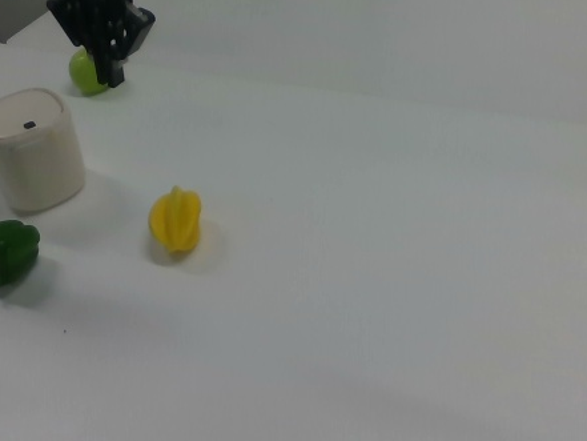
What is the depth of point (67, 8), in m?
0.88
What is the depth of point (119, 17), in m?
0.84
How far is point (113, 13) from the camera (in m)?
0.84
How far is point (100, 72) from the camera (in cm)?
89.9
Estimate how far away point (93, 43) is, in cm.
87.9
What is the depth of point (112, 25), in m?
0.85
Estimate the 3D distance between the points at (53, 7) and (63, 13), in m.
0.01
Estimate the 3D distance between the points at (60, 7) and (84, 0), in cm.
4.5
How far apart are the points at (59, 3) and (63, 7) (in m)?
0.006
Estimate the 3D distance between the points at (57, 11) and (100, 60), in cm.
7.0
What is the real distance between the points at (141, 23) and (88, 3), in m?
0.07
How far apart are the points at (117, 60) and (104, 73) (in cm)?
3.3
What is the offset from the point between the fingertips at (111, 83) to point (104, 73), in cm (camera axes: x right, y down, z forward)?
-0.6, -1.0, -0.6
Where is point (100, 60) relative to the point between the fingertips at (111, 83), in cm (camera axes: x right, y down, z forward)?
-0.9, -2.4, -1.8
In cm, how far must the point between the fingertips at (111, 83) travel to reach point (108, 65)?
3.4
